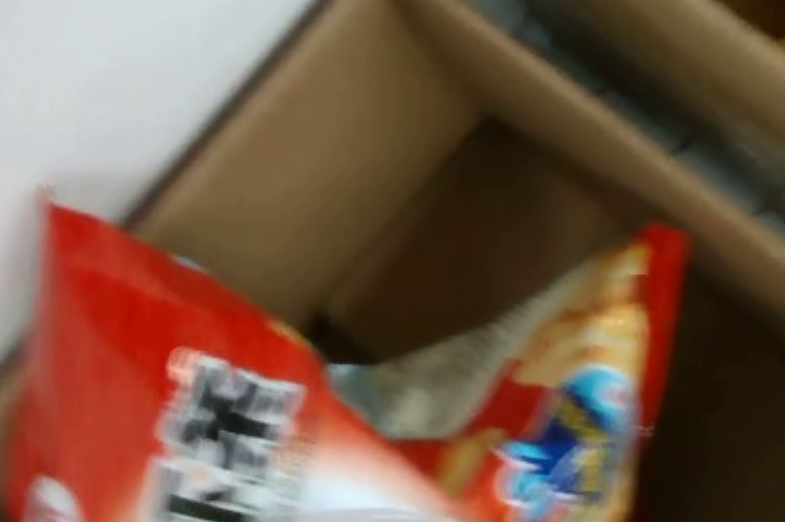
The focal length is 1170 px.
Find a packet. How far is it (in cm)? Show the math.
Location: (197, 485)
Edges: (17, 418), (640, 440)
Size in pixels = sqrt((640 - 17)**2 + (440 - 418)**2) = 623 px
Real size ~ 16.5 cm
Depth = focal length * real size / size in pixels = 1170 * 16.5 / 623 = 31.0 cm
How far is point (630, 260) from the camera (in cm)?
32.9
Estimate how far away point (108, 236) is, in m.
0.290
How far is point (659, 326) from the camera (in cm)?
33.0
